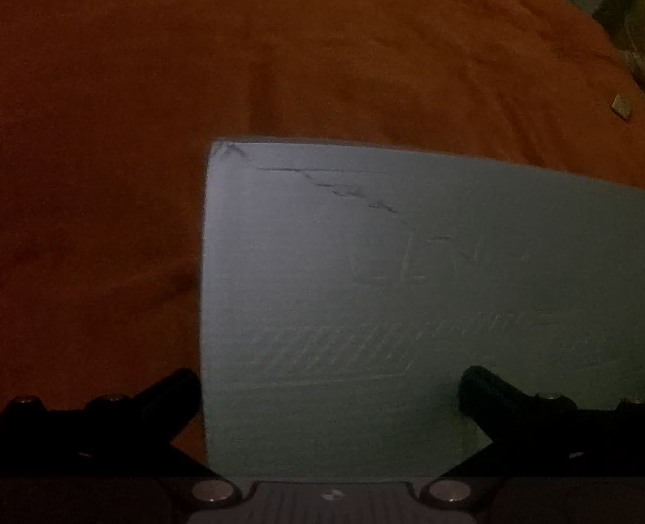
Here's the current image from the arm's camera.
depth at point (556, 51): 579mm.
real distance point (465, 218) to point (321, 90): 275mm.
depth reading for point (145, 350): 243mm.
